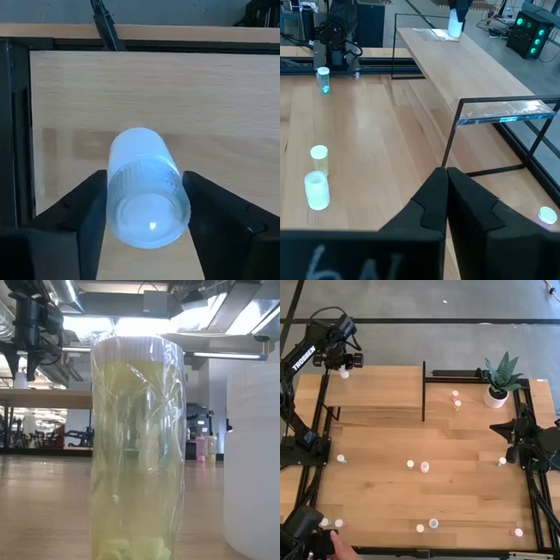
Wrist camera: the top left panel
The gripper tips — how far from the white-topped medicine bottle at <143, 189>? [centimeters] Leave out the unit. 1.6
